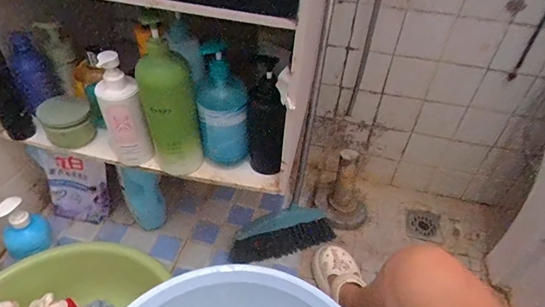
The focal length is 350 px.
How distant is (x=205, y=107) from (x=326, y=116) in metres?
0.56

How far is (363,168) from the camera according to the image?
1157 millimetres

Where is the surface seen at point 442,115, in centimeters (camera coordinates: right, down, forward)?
(47.8, -10.8, 99.4)

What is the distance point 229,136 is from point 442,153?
2.578 feet

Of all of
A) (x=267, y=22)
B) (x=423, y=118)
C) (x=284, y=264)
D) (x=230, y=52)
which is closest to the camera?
(x=267, y=22)

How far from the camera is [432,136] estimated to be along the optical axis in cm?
104.8

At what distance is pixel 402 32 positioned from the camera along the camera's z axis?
833 millimetres

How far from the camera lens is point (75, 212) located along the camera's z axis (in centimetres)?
91.1

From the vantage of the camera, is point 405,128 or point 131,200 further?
point 405,128

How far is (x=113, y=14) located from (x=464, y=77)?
0.83 metres

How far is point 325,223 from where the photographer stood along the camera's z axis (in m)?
0.98

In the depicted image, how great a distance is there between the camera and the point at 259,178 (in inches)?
24.89

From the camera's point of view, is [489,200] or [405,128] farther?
[489,200]

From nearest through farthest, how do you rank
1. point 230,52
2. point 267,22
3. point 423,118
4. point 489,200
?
1. point 267,22
2. point 230,52
3. point 423,118
4. point 489,200

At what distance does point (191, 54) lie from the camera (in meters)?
0.53

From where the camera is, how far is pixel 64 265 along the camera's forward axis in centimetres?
72.0

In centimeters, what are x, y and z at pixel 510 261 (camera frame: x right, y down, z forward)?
(61.6, 27.9, 91.2)

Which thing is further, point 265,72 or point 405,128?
point 405,128

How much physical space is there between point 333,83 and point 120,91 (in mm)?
578

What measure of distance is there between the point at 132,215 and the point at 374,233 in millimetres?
673

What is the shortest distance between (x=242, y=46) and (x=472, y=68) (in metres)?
0.66

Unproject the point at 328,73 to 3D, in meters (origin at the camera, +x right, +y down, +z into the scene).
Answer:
(0.151, -0.213, 0.943)

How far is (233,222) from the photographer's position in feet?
3.31
